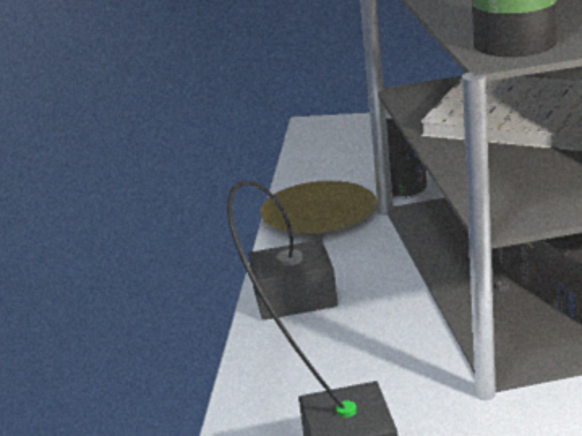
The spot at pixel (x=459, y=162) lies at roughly 1.25m from the camera.
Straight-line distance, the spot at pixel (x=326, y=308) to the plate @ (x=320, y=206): 0.26m.
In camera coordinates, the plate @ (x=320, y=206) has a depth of 1.57m.
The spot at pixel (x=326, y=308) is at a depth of 1.34m.
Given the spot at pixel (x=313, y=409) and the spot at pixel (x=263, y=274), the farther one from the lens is the spot at pixel (x=263, y=274).
